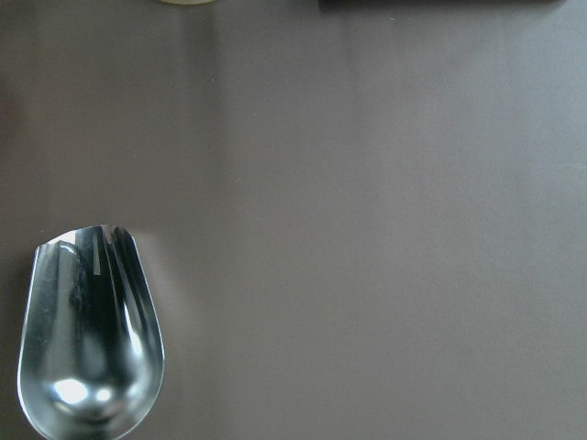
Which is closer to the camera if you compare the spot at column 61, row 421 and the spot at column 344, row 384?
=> the spot at column 61, row 421
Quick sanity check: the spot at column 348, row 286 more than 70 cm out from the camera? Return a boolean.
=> false
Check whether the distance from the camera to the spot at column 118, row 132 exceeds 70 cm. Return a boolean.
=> false
